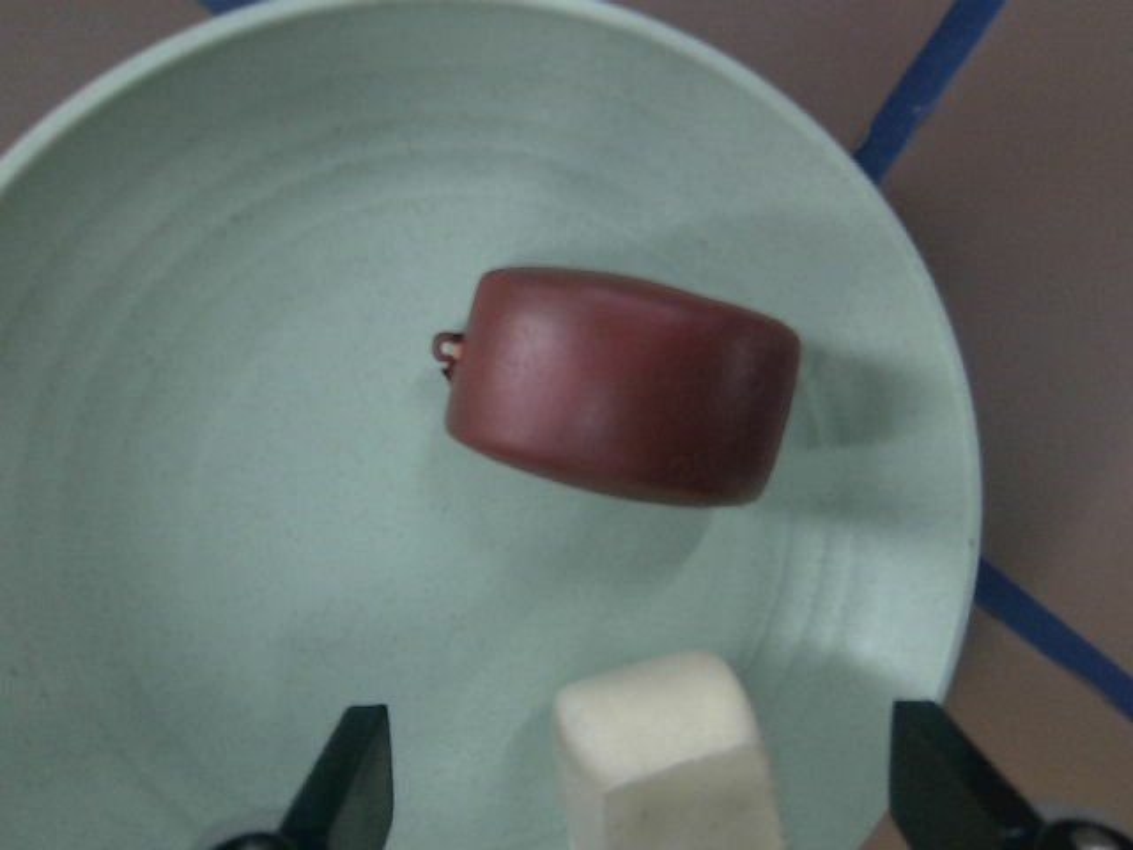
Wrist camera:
1. Along the viewing direction, how far away is the pale green plate? Roughly is fine. Write numbers in words.
six inches
2. How far apart, point to point, are the pale green plate at (197, 532) and the cream bun at (670, 751)? Roughly is fine. Write numbers in words.
four inches
3. Estimate the distance from the camera to the brown bun at (620, 385). Roughly is fine. Write numbers in words.
five inches
4. distance camera the cream bun at (670, 751)
Roughly is fine. Write numbers in words.
five inches
